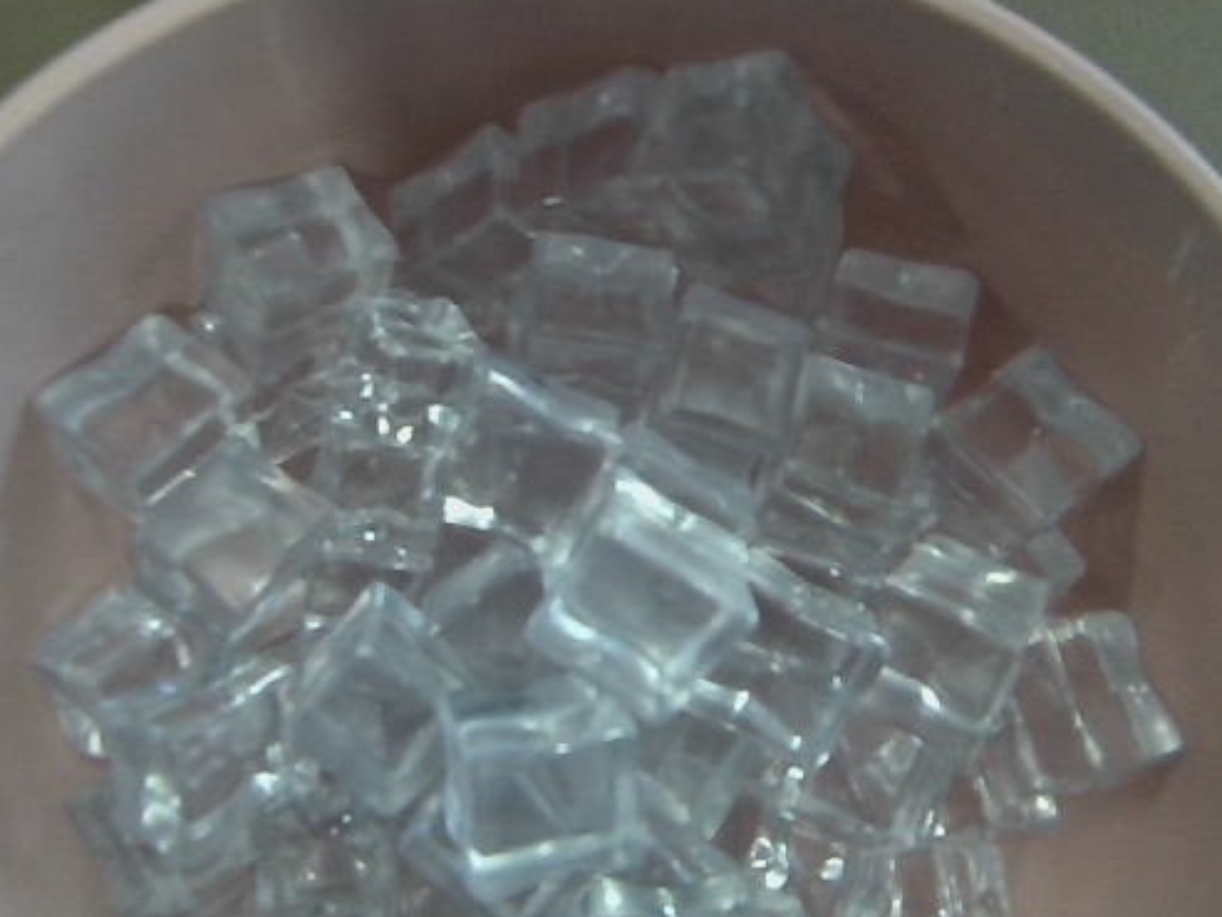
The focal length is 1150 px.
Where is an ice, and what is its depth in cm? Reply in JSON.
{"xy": [135, 420], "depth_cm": 17.4}
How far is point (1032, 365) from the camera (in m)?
0.177
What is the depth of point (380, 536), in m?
0.175
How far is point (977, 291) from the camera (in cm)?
17.9
